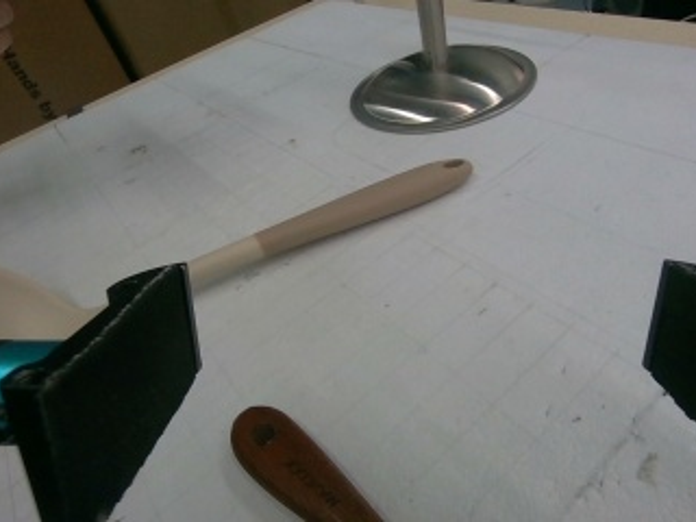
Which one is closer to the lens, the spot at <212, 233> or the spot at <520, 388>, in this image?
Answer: the spot at <520, 388>
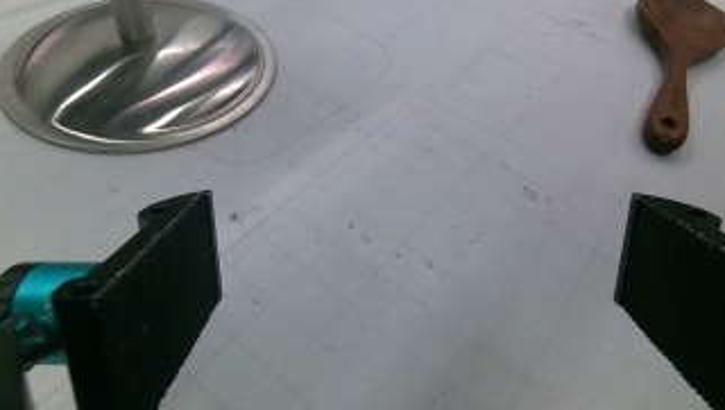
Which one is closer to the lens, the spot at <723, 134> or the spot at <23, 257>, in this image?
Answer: the spot at <23, 257>
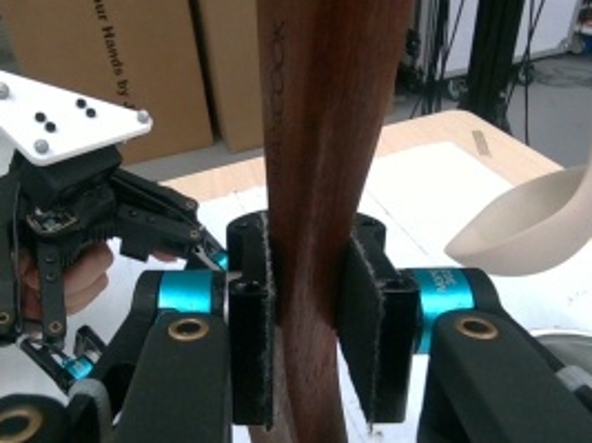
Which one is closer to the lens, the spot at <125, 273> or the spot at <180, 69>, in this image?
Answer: the spot at <125, 273>
